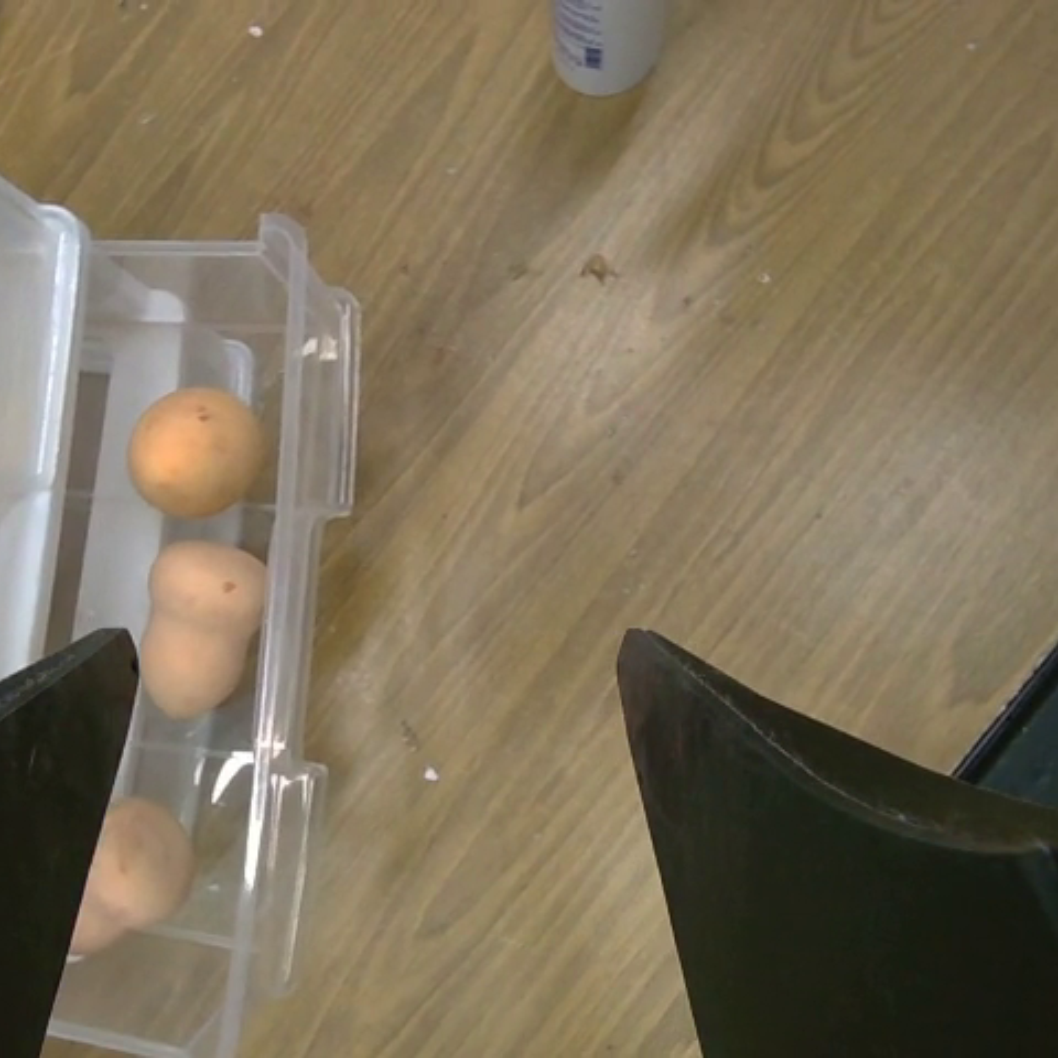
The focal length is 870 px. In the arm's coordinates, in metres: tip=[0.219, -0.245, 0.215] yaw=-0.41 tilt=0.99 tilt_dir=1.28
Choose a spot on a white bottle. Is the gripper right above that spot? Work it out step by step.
White bottle: at (605, 38)
Spot straight below the gripper: (486, 638)
Error right in the image ≈ 0.052 m
Error up in the image ≈ 0.218 m
Image right, in the arm's axes = (cos(yaw), sin(yaw)) = (cos(-0.41), sin(-0.41)) = (0.917, -0.399)
Image up, in the arm's axes = (-sin(yaw), cos(yaw)) = (0.399, 0.917)
Move = error right × image right + error up × image up = 0.052 × (0.917, -0.399) + 0.218 × (0.399, 0.917) = (0.135, 0.179) m
Goal = tip + move = (0.219, -0.245) + (0.135, 0.179) = (0.354, -0.066) m
Distance to move = √(0.135² + 0.179²) = 0.224 m
Lined up (within 0.02 m)? 0.224 ≥ 0.02, so no
